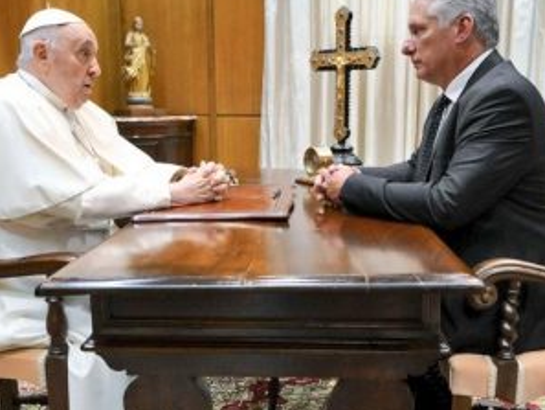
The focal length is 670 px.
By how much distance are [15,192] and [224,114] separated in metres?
3.38

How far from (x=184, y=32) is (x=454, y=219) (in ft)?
12.2

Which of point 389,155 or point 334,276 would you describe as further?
point 389,155

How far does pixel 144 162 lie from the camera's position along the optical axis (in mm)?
2348

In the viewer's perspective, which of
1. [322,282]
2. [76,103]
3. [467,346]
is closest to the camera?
[322,282]

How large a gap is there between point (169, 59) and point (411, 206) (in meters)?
3.66

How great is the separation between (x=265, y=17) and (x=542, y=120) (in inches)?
135

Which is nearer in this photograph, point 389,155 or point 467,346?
point 467,346

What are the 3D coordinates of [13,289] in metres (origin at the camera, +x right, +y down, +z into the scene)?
(-0.71, 0.23, 1.81)

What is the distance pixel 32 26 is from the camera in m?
1.93

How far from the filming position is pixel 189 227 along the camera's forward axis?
1544 millimetres

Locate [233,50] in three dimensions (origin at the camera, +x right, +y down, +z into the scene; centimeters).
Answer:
(-28, -111, 495)

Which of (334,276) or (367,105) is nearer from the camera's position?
(334,276)

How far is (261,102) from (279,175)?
7.93 feet

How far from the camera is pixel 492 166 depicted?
5.34ft

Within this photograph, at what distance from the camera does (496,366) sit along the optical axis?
5.21ft

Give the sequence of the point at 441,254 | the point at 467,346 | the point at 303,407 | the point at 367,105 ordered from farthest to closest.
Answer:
the point at 367,105, the point at 303,407, the point at 467,346, the point at 441,254

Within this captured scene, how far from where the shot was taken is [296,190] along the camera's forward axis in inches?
85.7

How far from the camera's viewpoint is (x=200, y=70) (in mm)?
4974

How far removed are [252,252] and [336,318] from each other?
22cm

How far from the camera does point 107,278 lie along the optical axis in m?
1.09

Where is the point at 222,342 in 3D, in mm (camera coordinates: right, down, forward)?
(-87, 241, 1159)

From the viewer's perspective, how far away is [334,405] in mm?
1224
